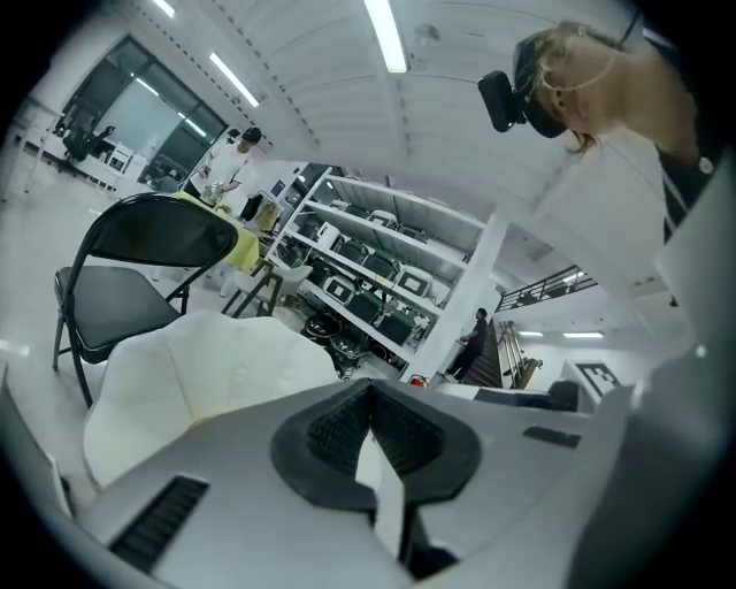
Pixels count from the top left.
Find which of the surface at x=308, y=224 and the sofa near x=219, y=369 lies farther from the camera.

the surface at x=308, y=224

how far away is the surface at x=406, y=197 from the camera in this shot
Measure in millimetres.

1599 mm

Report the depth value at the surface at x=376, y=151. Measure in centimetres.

244.0 cm

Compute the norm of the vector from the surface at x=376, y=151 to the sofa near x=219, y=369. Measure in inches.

132.5 in

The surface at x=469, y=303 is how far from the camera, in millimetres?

1678 mm

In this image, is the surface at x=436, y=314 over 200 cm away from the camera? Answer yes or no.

no

